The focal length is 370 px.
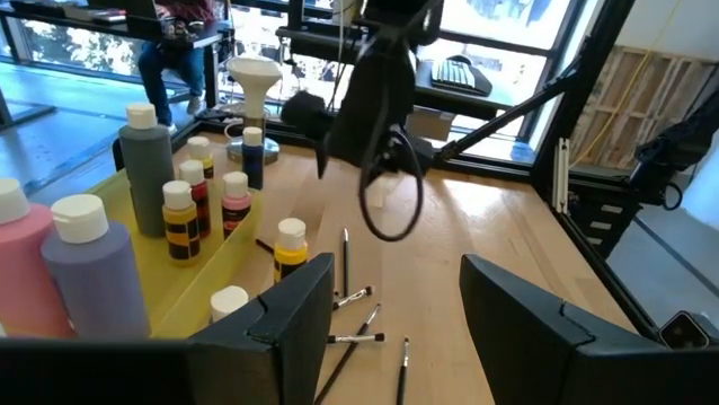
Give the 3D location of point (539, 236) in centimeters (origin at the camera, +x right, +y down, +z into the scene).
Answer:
(30.4, 5.7, 61.2)

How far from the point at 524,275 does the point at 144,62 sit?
2584 mm

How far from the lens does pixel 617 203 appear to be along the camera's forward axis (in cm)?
78.8

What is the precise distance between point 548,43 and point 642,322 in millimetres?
3374

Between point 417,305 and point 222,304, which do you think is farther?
point 417,305

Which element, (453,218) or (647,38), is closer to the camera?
(453,218)

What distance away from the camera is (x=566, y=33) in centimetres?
310.3

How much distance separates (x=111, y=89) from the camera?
3.116 metres

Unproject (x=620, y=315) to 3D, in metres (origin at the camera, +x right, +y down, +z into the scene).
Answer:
(0.345, 0.149, 0.473)

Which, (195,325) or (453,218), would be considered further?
(453,218)

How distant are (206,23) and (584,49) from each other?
6.908ft

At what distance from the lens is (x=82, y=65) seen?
10.106ft

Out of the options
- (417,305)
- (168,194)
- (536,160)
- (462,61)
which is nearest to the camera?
(168,194)

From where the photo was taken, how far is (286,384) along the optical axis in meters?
0.064

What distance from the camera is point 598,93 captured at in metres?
3.078

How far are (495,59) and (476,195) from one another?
3.018m

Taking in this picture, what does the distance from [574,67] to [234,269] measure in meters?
0.675

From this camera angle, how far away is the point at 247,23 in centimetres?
305.4

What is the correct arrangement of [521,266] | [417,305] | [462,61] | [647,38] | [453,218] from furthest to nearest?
1. [647,38]
2. [462,61]
3. [453,218]
4. [521,266]
5. [417,305]

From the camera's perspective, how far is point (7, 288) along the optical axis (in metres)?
0.250

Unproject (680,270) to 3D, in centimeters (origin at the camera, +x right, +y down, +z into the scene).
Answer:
(191.1, 40.4, 212.8)

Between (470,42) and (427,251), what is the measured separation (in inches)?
125.23

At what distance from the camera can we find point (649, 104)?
3.081m
